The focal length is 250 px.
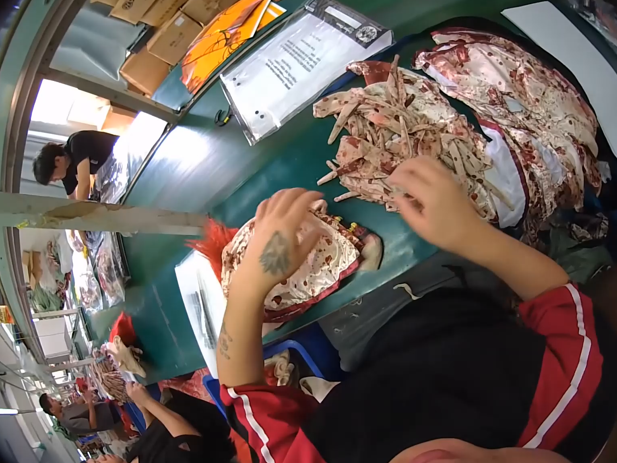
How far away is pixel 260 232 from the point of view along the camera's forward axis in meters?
0.325

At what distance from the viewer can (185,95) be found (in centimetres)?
68.8

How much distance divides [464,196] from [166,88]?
107.0cm

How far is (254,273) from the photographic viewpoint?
1.012 feet

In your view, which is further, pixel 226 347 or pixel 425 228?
pixel 226 347

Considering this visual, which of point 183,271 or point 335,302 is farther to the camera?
point 183,271

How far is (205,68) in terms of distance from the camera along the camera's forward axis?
2.151 ft

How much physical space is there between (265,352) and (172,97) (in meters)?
0.919

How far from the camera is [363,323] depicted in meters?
0.497

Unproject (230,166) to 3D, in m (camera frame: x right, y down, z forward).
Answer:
(-0.196, -0.163, 0.584)

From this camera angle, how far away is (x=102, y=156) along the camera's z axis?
987 mm

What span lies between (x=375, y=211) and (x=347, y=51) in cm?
36.5

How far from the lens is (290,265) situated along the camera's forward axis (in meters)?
0.315

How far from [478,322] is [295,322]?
1.177 ft

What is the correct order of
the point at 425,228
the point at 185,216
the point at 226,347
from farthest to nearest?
the point at 185,216 → the point at 226,347 → the point at 425,228

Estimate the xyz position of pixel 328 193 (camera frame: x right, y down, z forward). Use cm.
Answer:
(3.9, -7.3, 47.6)

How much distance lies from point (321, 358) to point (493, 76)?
0.739 m

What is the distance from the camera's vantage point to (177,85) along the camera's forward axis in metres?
0.723

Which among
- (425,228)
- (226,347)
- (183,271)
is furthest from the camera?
(183,271)

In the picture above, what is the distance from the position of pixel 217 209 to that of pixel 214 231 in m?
0.124

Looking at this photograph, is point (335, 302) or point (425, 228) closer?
point (425, 228)

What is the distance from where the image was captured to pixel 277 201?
33.3cm

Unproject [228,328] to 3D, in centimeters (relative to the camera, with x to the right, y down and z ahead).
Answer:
(-11.7, 14.0, 32.6)
